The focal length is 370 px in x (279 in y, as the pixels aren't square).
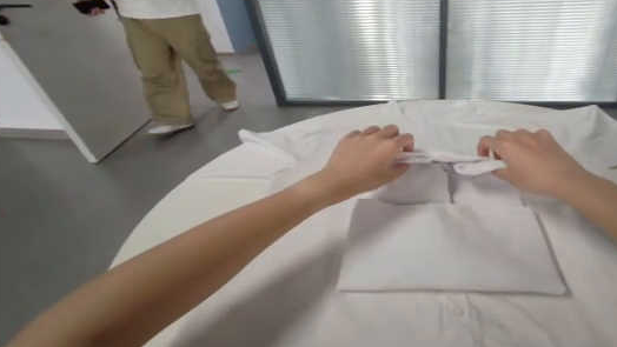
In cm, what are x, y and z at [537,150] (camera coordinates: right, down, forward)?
(23.7, -2.9, 35.0)

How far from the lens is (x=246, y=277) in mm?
440

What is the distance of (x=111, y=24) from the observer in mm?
2936

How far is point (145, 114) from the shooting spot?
9.829ft

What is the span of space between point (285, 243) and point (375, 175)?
0.150 metres

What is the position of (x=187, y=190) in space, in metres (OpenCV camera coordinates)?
(-0.170, 0.026, 0.613)

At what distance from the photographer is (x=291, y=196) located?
369 mm

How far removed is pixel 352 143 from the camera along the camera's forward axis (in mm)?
422

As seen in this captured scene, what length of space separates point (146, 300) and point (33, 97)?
8.112 ft

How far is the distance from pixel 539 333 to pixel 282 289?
244 mm

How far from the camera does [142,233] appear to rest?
55.0cm

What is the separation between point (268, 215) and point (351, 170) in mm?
101

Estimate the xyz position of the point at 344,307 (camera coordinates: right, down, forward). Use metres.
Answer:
(0.038, 0.162, 0.383)

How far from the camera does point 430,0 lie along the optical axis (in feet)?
13.453

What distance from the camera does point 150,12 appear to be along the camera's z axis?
2.102 metres

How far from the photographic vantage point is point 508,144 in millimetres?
372
